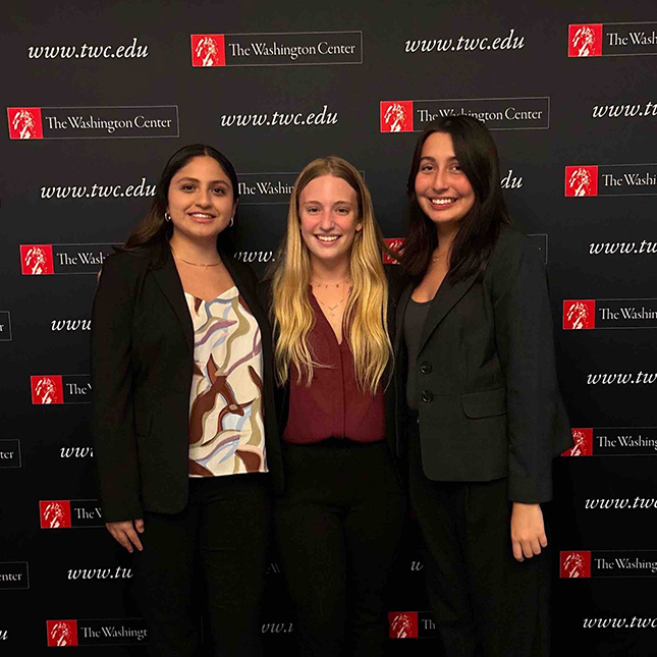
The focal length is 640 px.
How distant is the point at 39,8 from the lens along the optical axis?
219cm

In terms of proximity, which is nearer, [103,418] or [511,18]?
[103,418]

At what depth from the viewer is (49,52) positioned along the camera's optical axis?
87.0 inches

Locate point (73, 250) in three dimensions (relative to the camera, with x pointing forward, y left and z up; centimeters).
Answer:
(230, 91, 28)

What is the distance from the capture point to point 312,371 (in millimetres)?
1739

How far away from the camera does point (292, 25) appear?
2.20 meters

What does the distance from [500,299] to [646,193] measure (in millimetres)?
1069

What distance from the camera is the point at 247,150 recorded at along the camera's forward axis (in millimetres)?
2262

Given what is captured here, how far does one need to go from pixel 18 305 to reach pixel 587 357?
207 cm

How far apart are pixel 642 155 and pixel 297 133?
47.6 inches

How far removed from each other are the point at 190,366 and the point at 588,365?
1.46 meters

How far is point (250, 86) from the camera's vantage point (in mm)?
2234

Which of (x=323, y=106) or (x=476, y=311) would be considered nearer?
(x=476, y=311)

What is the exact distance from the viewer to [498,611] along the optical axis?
166 centimetres

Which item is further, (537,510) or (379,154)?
(379,154)

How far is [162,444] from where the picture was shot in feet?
5.66

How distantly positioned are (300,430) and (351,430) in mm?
140

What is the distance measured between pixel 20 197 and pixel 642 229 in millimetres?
2200

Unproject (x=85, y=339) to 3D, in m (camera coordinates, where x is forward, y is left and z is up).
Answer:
(2.35, 0.89, -0.04)

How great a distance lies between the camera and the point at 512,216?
90.4 inches

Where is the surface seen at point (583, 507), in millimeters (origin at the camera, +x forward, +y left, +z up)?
(2398, -948, -667)
